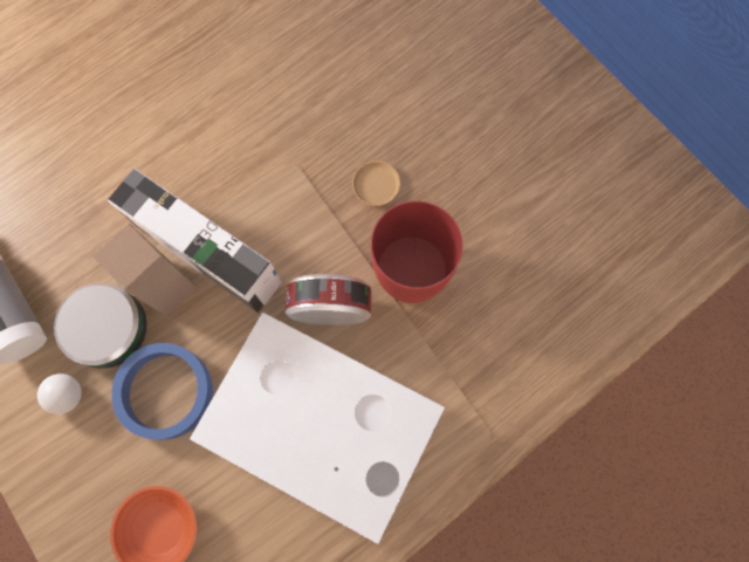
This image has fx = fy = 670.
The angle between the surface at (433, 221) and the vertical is 3°.
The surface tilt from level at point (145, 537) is 0°.
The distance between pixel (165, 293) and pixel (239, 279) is 8.4 centimetres.
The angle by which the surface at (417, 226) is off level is 84°.
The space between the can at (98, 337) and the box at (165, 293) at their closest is 0.9 centimetres.
